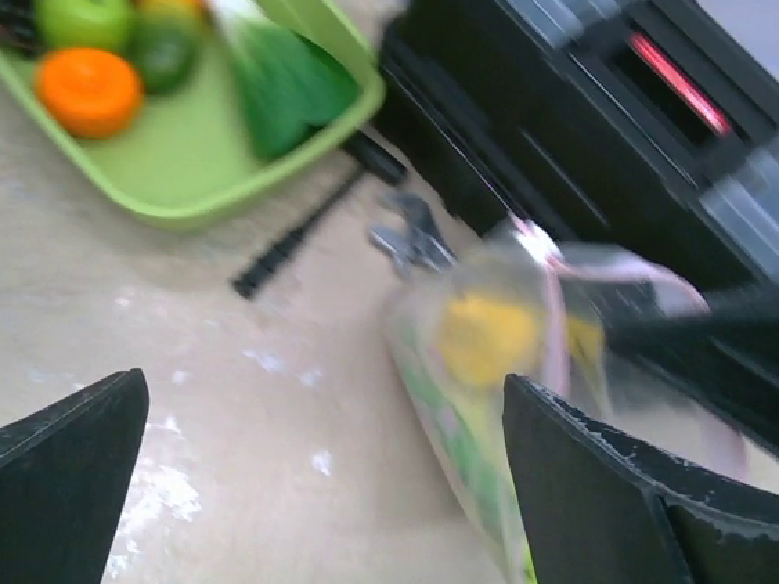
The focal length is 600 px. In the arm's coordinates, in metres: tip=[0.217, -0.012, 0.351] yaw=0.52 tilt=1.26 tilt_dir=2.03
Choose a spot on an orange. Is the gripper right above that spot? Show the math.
Orange: at (89, 96)
Spot straight below the gripper: (254, 496)
Offset right in the image ≈ -0.162 m
Offset up in the image ≈ 0.309 m
Image right, in the arm's axes = (cos(yaw), sin(yaw)) = (cos(0.52), sin(0.52)) = (0.868, 0.497)
Image up, in the arm's axes = (-sin(yaw), cos(yaw)) = (-0.497, 0.868)
Move = offset right × image right + offset up × image up = -0.162 × (0.868, 0.497) + 0.309 × (-0.497, 0.868) = (-0.294, 0.188) m
New position = tip + move = (0.217, -0.012) + (-0.294, 0.188) = (-0.077, 0.176) m
Length of the move = √((-0.294)² + 0.188²) = 0.349 m
Lined up (within 0.02 m)? 0.349 ≥ 0.02, so no
